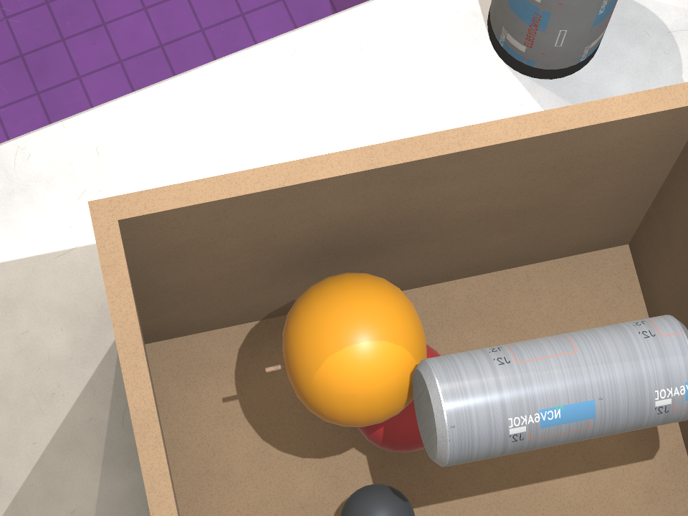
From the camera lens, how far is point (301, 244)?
3.274ft

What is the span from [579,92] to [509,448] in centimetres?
27.8

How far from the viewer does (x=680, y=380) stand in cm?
97.2

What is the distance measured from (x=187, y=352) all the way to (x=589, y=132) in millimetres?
287

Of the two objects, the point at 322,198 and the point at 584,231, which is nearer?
the point at 322,198

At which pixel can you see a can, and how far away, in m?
(552, 390), 0.961 m

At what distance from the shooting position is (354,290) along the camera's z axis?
99.1 centimetres

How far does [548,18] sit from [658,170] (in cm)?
12.3

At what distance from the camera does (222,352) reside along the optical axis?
1108 millimetres

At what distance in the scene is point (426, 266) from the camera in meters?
1.087

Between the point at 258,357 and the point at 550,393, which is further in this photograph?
the point at 258,357

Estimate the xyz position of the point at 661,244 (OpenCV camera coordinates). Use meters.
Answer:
(0.168, -0.007, 1.064)

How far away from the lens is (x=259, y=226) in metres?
0.956

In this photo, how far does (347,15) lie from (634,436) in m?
0.295

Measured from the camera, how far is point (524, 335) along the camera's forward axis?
1.118m

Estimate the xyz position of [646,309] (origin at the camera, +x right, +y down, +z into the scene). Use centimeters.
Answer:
(16.9, 2.9, 112.5)

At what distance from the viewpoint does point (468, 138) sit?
3.015 feet

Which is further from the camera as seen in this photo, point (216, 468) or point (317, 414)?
point (216, 468)
